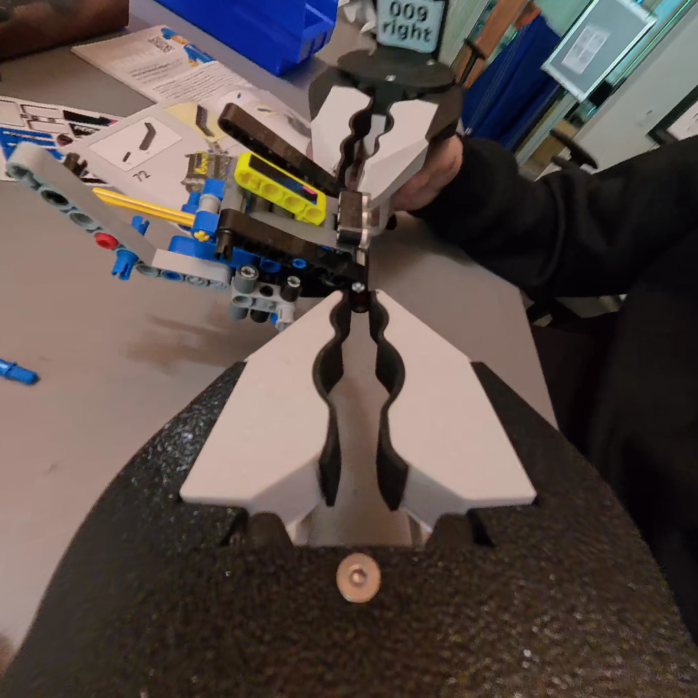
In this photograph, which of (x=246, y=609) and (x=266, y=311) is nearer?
(x=246, y=609)

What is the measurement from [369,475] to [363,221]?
0.124 m

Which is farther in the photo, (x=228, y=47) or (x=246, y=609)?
(x=228, y=47)

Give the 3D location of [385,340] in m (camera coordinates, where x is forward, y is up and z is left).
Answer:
(0.105, 0.003, -0.011)

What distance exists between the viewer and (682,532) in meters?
0.223

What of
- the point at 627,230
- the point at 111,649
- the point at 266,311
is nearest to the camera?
the point at 111,649

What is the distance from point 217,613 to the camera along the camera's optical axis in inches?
1.93

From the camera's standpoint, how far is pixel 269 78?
42.2cm

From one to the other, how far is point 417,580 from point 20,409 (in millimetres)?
156

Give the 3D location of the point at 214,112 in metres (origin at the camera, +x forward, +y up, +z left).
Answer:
(0.290, 0.197, 0.110)

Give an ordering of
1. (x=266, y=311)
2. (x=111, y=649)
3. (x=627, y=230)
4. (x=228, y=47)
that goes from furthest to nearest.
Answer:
1. (x=228, y=47)
2. (x=627, y=230)
3. (x=266, y=311)
4. (x=111, y=649)

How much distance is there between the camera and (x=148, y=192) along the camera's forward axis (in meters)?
0.224

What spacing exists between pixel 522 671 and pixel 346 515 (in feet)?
0.431

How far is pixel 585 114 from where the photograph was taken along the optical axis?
14.235 ft

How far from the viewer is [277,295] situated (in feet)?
0.427

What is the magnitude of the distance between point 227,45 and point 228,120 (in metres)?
0.437

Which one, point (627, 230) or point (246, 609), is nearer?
point (246, 609)

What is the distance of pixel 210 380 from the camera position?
17.5 cm

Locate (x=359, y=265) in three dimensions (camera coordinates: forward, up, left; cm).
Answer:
(13.3, 3.2, -0.4)

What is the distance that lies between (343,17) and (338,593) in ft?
4.758

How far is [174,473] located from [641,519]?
30.4 centimetres

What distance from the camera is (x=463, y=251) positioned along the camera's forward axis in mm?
387

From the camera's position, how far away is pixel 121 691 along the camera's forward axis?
0.043 metres
